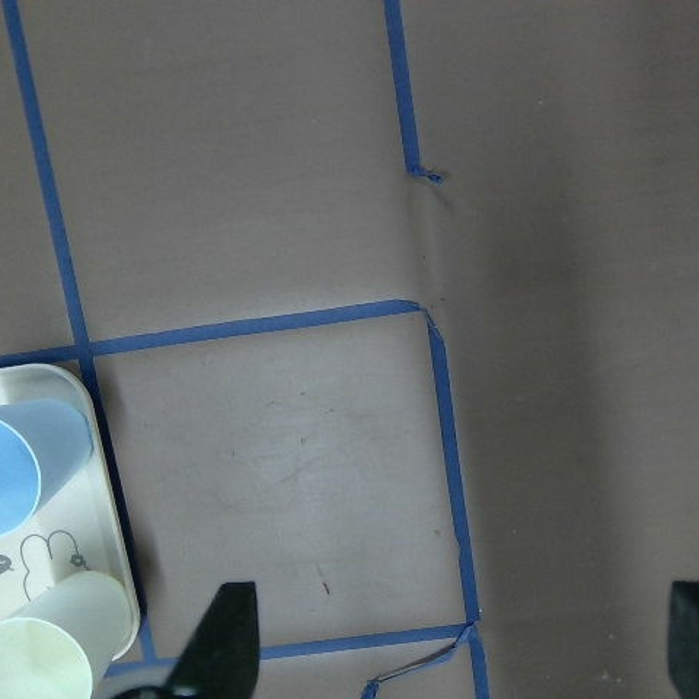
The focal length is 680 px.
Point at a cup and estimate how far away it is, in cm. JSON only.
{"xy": [8, 481], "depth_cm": 45.0}
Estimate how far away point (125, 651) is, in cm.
49.2
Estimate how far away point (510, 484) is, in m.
0.473
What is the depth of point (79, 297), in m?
0.458
